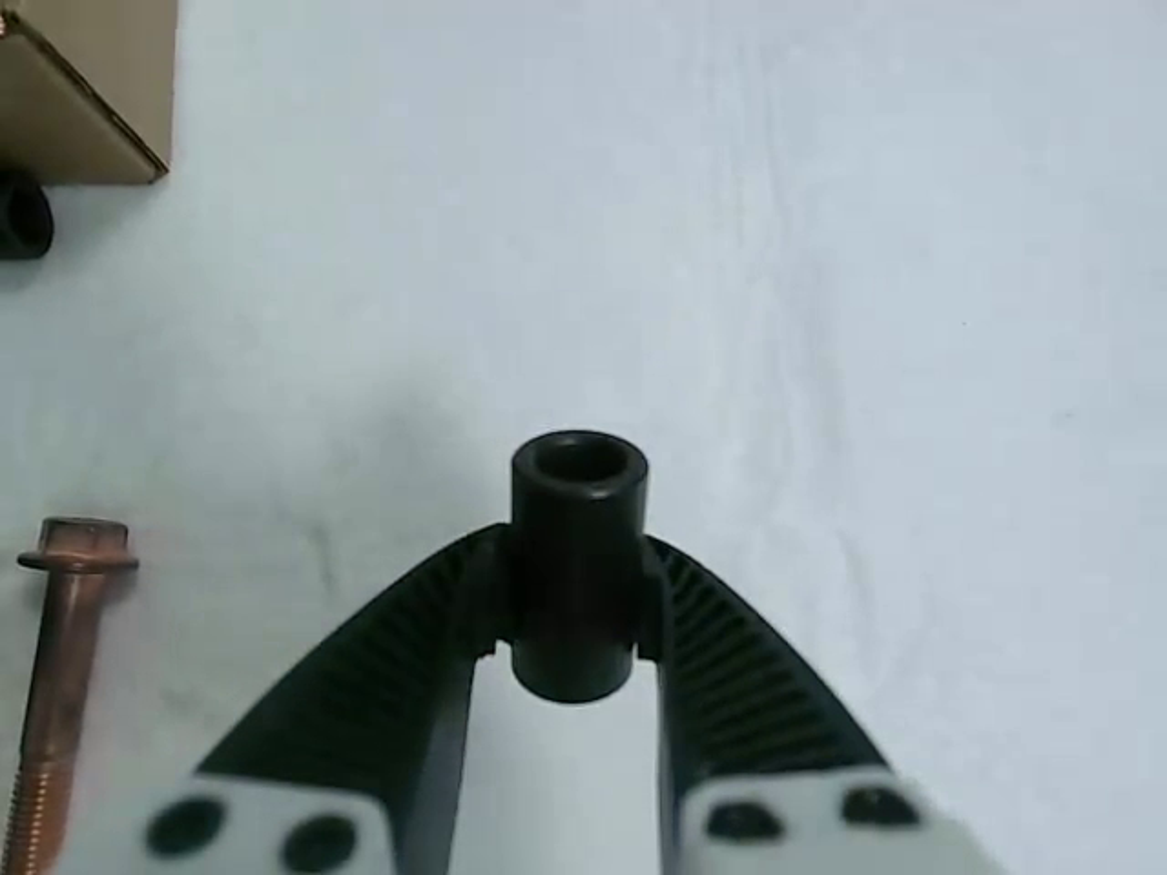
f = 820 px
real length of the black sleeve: 4.4 centimeters.
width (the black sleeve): 2.3 centimeters.
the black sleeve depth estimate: 11.8 centimeters.
